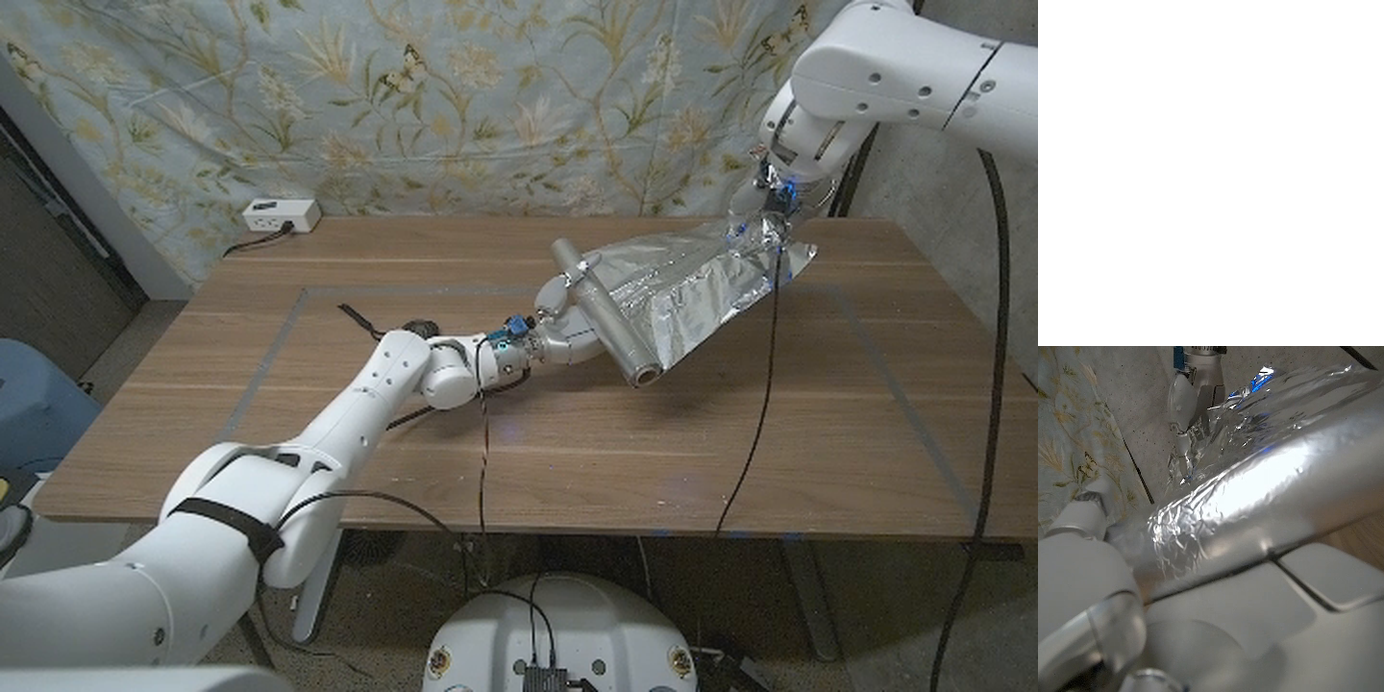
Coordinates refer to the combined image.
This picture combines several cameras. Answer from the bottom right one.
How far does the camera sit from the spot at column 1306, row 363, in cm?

76.0 cm.

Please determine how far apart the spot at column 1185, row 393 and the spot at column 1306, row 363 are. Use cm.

64.4 cm.

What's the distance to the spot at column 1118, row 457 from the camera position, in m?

0.776 m.

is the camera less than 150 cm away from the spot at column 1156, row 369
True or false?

True.

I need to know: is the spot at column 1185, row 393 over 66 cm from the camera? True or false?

False.

